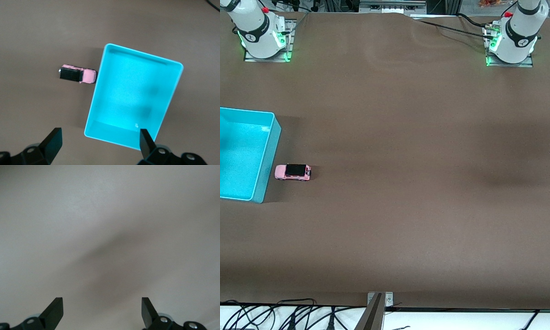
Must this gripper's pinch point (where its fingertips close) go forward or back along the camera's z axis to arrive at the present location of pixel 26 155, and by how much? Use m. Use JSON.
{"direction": "back", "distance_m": 0.064}

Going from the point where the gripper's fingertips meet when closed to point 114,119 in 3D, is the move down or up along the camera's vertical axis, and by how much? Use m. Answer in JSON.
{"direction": "down", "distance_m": 0.085}

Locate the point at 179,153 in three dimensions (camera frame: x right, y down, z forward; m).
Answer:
(0.289, 0.294, 0.552)

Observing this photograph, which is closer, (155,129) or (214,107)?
(155,129)

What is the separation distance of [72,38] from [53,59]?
109mm

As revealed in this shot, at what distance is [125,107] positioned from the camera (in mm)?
515

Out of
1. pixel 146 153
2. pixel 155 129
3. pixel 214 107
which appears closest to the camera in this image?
pixel 146 153

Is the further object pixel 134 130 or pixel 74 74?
pixel 134 130

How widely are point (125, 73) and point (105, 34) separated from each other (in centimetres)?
15.6

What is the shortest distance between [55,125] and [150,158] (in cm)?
53.3

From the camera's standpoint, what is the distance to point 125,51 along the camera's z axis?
44.2cm

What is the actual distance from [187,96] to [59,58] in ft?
1.656

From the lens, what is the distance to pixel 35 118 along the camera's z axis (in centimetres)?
54.5

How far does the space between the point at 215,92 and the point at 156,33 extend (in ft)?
1.041

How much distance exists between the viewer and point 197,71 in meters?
0.485

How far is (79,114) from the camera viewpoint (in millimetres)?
534

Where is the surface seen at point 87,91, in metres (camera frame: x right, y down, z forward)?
(-0.089, 0.033, 0.514)

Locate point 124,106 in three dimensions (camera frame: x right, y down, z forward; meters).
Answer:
(0.053, 0.090, 0.514)

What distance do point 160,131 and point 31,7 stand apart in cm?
67.0

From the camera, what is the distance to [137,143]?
0.453m

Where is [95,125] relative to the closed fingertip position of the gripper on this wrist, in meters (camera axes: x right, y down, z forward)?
(-0.050, 0.102, 0.345)

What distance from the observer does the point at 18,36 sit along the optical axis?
1.582 ft

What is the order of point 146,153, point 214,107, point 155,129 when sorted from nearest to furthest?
point 146,153, point 155,129, point 214,107

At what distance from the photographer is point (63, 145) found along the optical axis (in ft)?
1.852

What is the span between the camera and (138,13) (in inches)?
17.87

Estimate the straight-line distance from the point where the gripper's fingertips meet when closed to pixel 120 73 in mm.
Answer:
344

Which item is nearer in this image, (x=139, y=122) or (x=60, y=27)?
(x=60, y=27)
